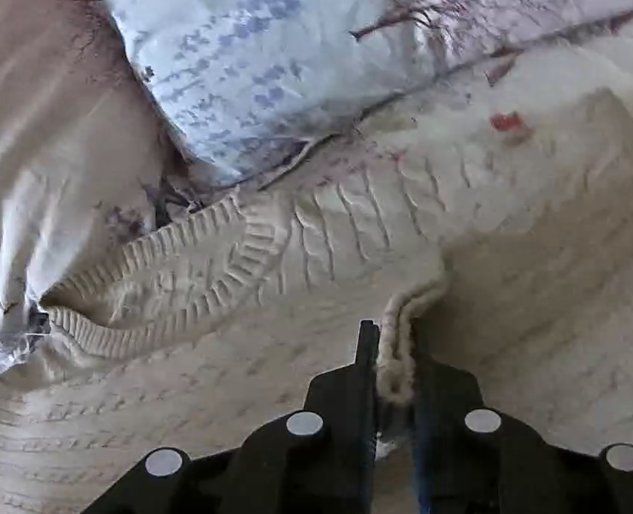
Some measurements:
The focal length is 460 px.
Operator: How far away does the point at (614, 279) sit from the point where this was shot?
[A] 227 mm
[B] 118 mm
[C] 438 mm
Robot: B
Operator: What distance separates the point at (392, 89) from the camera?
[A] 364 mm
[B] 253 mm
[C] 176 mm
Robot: B
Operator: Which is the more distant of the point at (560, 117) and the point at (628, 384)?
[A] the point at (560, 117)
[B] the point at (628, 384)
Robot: A
